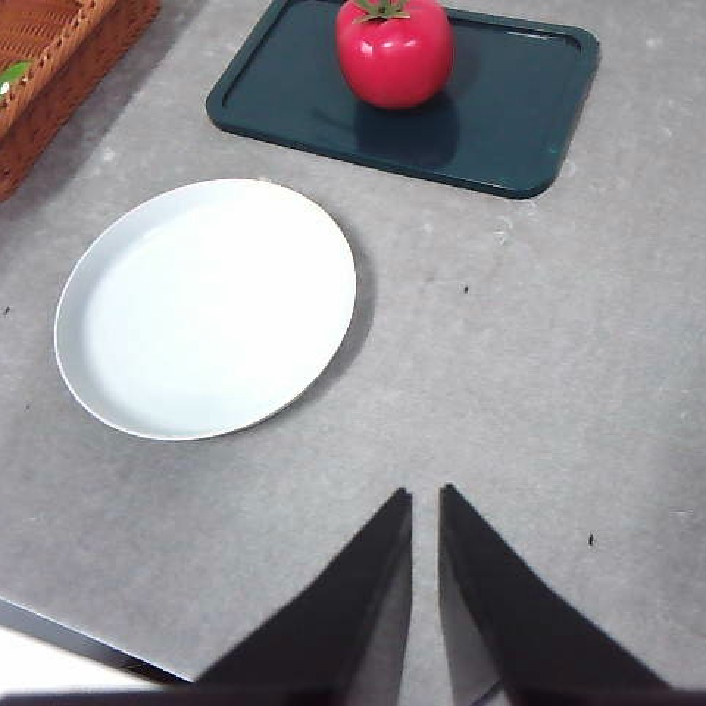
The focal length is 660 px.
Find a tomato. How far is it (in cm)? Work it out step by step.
Position in the image: (396, 43)
Edges: (337, 54), (453, 54)
Apparent size = 453 - 337 = 116 px
Physical size ≈ 7.9 cm
Distance from the camera = focal length × physical size / apparent size = 660 × 7.9 / 116 = 44.9 cm
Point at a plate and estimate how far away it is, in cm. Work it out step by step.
Position in the image: (206, 309)
Edges: (59, 368), (350, 252)
Apparent size = √((350 - 59)² + (368 - 252)²) = 313 px
Physical size ≈ 18.6 cm
Distance from the camera = focal length × physical size / apparent size = 660 × 18.6 / 313 = 39.2 cm
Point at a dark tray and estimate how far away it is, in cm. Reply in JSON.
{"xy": [493, 133], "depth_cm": 46.9}
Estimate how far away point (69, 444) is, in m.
0.389
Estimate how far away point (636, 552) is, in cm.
33.4
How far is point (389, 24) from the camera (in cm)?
43.3
